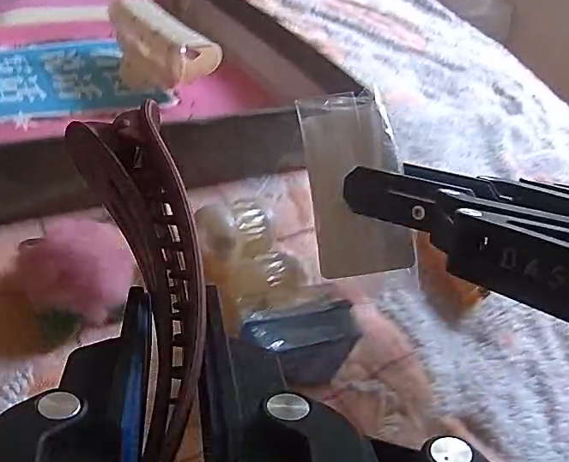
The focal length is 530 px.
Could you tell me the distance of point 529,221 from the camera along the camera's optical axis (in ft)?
0.47

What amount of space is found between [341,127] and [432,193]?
56 mm

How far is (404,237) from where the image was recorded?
21.6 cm

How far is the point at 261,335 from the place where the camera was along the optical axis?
16.2cm

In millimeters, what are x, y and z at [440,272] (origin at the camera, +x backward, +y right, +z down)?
(-259, 79, 21)

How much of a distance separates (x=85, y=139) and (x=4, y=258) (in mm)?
83

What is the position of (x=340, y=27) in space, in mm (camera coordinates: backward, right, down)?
(-473, 58, -189)

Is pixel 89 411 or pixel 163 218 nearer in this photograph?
pixel 89 411

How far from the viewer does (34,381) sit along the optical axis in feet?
0.48

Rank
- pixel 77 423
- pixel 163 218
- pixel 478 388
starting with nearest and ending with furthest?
pixel 77 423 < pixel 163 218 < pixel 478 388

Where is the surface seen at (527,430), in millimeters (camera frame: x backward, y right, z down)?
(-203, 110, 87)

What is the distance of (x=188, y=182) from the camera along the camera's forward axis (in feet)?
0.75

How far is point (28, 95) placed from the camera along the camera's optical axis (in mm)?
241

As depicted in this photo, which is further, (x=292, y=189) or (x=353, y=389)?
(x=292, y=189)

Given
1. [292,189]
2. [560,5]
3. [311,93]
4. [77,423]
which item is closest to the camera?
[77,423]

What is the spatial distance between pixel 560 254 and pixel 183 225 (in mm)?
94

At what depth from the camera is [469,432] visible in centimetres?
19.3

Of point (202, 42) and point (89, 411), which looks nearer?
point (89, 411)

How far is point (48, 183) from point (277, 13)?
33.0cm

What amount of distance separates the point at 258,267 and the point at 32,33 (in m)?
0.24

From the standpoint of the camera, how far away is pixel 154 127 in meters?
0.12

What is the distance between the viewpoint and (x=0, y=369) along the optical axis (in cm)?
14.3

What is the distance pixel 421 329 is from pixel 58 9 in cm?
31.9
